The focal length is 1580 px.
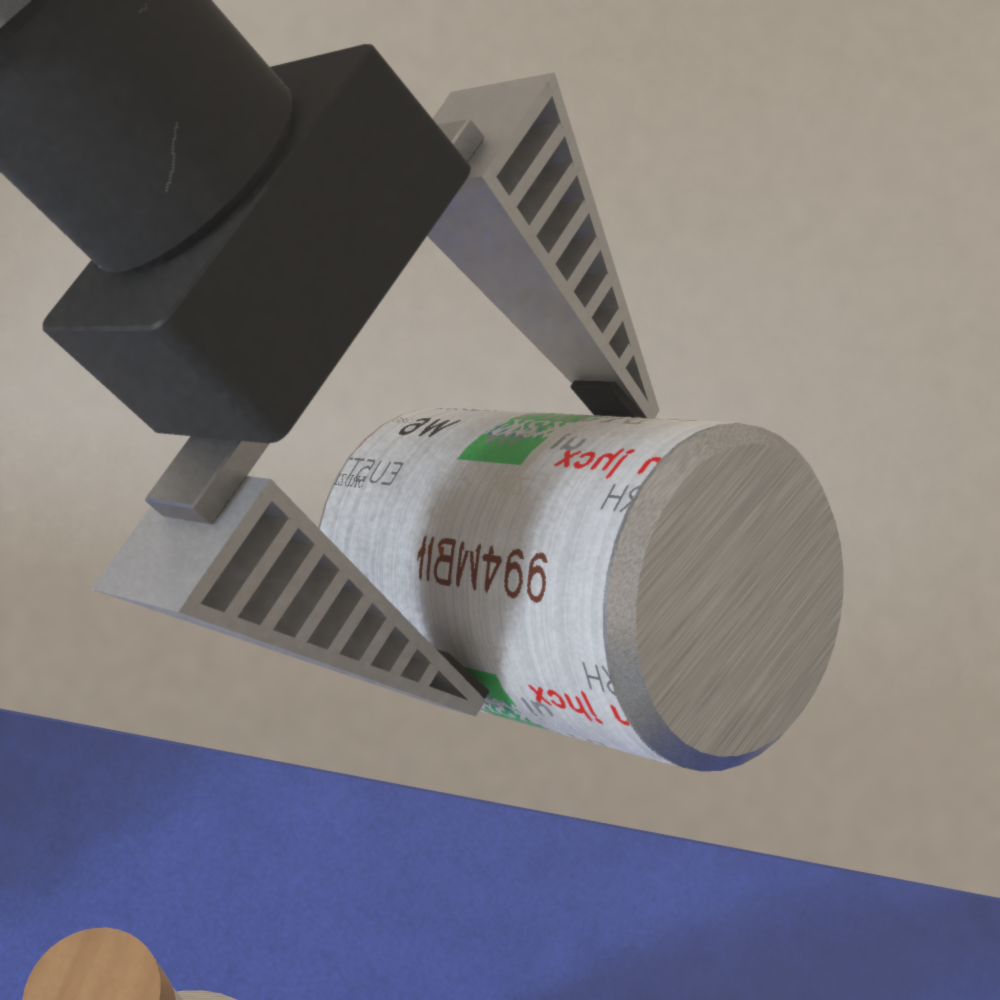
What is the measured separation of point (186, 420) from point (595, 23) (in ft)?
6.717

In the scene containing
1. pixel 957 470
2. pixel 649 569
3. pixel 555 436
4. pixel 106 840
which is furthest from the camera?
pixel 957 470

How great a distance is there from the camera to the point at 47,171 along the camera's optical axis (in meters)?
0.274

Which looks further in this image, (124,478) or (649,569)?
(124,478)

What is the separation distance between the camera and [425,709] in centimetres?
163.5

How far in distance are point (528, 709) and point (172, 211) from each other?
0.443 feet

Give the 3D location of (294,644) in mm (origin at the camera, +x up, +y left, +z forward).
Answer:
(-28, 40, 308)

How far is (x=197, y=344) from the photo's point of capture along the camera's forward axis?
0.277 meters

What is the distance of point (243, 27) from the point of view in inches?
89.01

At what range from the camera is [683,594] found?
1.047 feet

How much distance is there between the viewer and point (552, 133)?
338 millimetres

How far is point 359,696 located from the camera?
1.647m

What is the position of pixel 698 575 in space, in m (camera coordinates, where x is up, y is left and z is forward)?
(-0.015, -0.040, 0.322)

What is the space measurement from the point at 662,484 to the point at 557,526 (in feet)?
0.080

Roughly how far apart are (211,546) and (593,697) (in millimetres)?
84

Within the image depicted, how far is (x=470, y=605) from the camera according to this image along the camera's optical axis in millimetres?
343
